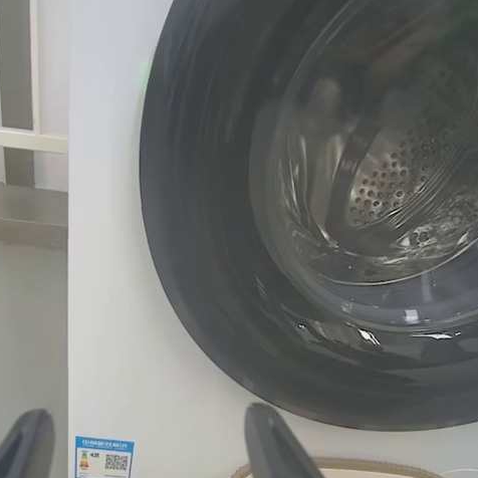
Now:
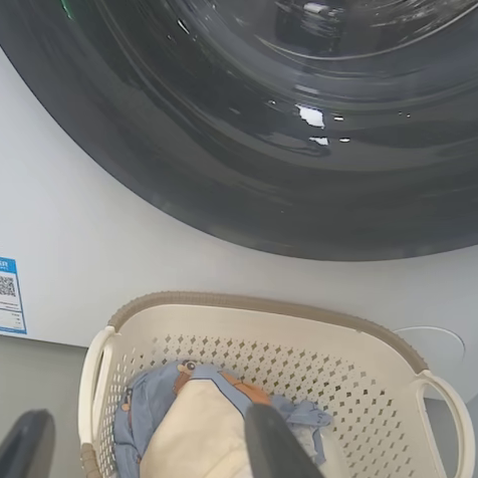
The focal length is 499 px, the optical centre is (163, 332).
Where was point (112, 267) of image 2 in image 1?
[216, 440]
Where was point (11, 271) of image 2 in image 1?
[128, 451]
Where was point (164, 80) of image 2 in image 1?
[285, 316]
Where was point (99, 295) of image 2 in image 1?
[200, 463]
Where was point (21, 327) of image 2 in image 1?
out of view
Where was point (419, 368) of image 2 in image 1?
out of view
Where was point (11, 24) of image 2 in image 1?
[189, 288]
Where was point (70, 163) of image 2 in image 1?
[199, 367]
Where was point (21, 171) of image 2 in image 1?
[158, 374]
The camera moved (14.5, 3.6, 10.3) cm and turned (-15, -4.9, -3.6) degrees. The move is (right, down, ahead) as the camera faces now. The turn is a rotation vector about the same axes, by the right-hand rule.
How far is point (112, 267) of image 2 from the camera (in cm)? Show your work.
Same point in image 1: (216, 440)
Lens distortion: small
With the camera's turn undone = (216, 440) rotated by (15, 4.9, 3.6) degrees = (255, 313)
Parallax in x = 255 − 112 = 143 px
Pixels from centre = 255 − 163 = 92 px
Depth = (focal length × move right − pixels from centre × move ahead) ÷ parallax = (499 × 14.5 − 92 × 10.3) ÷ 143 = (7235.5 − 947.6) ÷ 143 = 6287.9 ÷ 143 = 44.0 cm
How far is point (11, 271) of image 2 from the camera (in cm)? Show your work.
Same point in image 1: (128, 451)
Lens distortion: small
With the camera's turn undone = (128, 451) rotated by (15, 4.9, 3.6) degrees = (168, 317)
Parallax in x = 168 − 11 = 157 px
Pixels from centre = 168 − 163 = 5 px
Depth = (focal length × move right − pixels from centre × move ahead) ÷ parallax = (499 × 14.5 − 5 × 10.3) ÷ 157 = (7235.5 − 51.5) ÷ 157 = 7184 ÷ 157 = 45.8 cm
